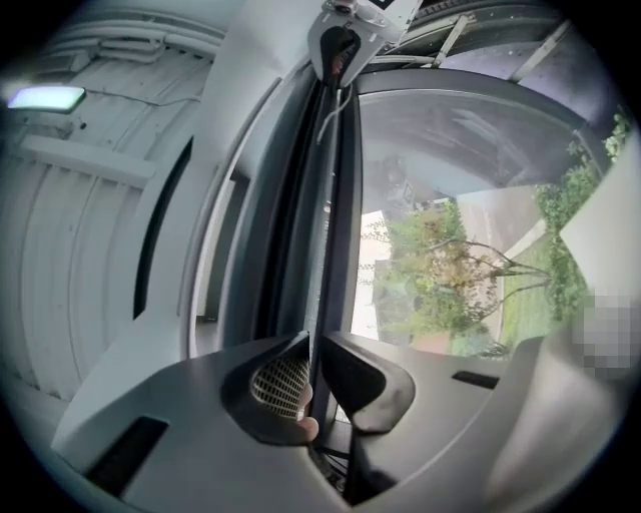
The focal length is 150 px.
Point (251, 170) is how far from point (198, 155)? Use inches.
About 10.9 in.

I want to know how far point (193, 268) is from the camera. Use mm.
About 165 mm from the camera.

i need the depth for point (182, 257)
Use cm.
52.8 cm, roughly.

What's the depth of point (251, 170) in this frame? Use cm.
Close to 65.2 cm.

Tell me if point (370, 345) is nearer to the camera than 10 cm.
Yes

